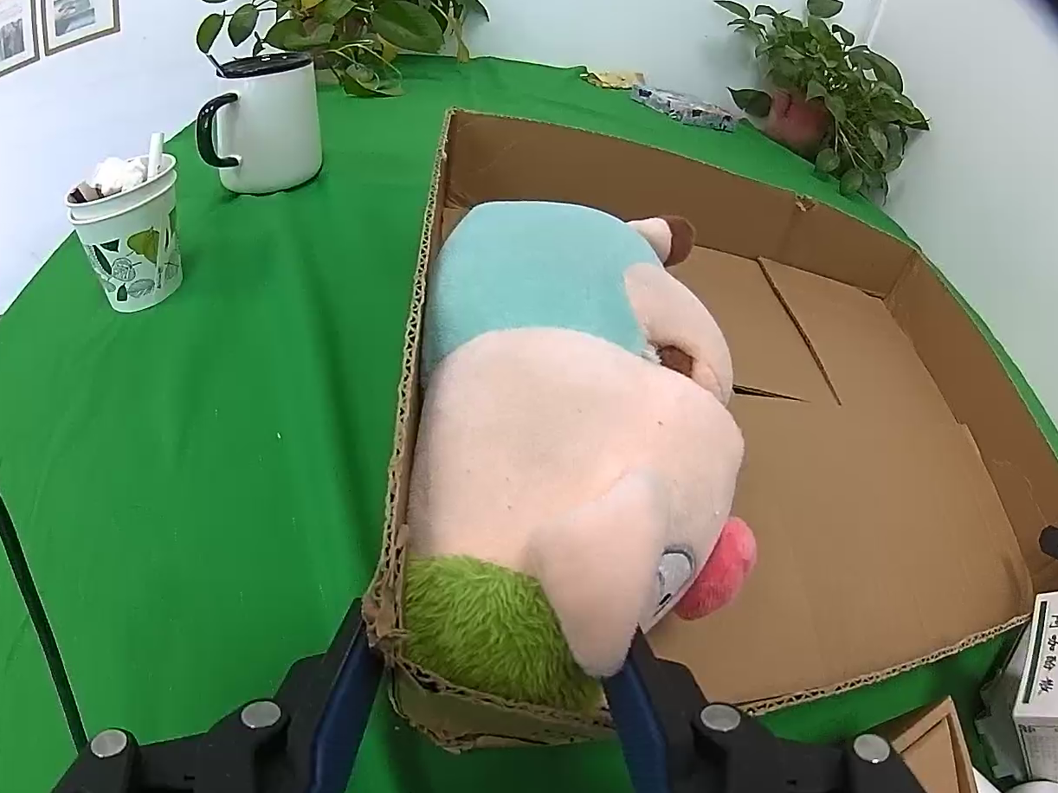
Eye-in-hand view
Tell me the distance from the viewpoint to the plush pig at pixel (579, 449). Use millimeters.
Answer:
120
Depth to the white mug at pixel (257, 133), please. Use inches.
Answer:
12.1
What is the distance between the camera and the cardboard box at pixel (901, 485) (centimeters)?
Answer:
26.0
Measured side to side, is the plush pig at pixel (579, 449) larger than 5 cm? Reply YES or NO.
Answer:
YES.
